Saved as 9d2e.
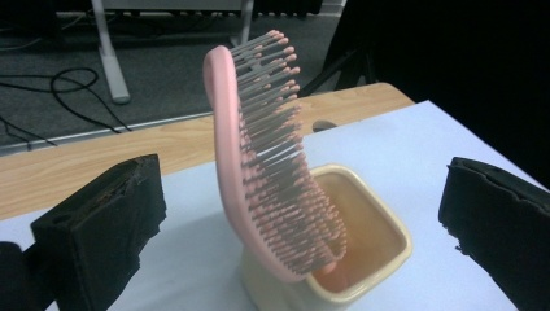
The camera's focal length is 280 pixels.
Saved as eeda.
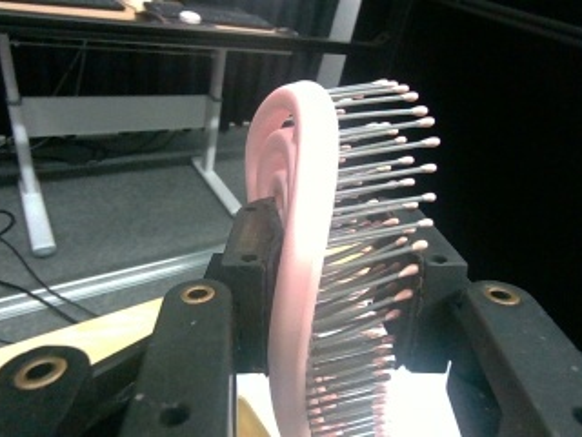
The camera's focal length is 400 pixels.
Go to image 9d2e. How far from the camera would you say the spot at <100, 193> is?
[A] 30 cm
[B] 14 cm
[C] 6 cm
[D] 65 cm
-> [C] 6 cm
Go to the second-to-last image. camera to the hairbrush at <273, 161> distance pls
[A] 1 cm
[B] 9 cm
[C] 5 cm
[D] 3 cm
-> [B] 9 cm
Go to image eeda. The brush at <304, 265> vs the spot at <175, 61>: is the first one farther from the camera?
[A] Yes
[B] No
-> [B] No
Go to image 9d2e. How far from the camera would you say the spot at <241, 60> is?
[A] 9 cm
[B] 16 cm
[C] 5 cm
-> [A] 9 cm
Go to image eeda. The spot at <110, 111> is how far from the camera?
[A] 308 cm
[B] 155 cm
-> [B] 155 cm
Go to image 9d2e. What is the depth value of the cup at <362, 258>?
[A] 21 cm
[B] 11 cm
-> [A] 21 cm
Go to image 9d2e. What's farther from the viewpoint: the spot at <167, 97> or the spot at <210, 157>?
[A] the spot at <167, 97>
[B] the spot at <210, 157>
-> [A] the spot at <167, 97>
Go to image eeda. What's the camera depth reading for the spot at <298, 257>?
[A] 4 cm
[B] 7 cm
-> [B] 7 cm
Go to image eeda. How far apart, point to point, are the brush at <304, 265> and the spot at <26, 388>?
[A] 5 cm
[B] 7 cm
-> [A] 5 cm
